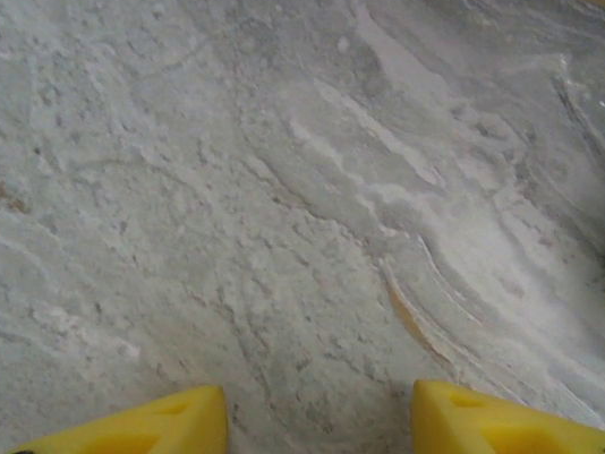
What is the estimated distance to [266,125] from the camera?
0.092 meters

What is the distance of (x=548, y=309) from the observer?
0.314 ft

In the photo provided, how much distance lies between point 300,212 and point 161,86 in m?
0.038

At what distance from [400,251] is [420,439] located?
38mm

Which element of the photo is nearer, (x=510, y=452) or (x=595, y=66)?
(x=510, y=452)

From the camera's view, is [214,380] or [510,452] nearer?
[510,452]

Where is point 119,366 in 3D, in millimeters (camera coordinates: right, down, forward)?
(-39, 30, 94)

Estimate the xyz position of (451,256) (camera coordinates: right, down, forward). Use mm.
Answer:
(32, 6, 95)

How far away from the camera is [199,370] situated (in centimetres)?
9.5

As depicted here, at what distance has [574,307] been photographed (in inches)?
3.78

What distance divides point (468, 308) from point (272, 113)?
5.9 centimetres

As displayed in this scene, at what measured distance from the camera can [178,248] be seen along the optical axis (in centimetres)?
9.3

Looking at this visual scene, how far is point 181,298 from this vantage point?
0.094 m

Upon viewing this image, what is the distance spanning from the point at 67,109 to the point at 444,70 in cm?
7.8

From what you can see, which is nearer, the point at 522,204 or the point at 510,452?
the point at 510,452

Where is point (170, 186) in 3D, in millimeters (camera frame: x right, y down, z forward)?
(-27, -8, 92)

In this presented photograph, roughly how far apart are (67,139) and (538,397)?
0.116 m

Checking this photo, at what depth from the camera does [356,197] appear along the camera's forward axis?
0.093 meters

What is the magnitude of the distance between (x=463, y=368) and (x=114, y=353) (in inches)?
2.99

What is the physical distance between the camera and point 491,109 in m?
0.093

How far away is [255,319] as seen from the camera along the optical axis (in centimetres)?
9.4
